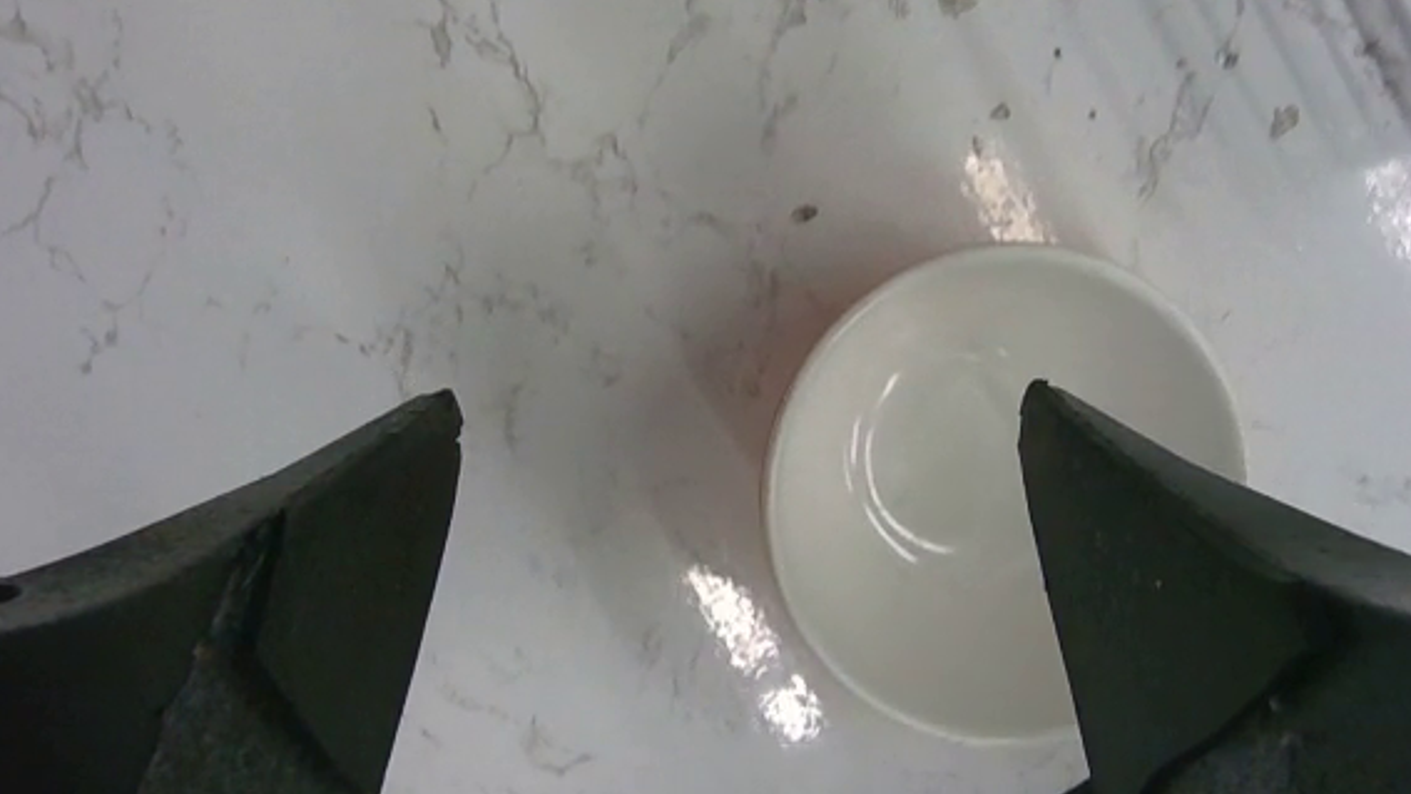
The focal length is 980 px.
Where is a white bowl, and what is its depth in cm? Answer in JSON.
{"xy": [897, 509], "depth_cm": 27.7}
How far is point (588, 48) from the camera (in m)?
0.267
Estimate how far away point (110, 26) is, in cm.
25.6
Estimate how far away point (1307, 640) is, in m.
0.072
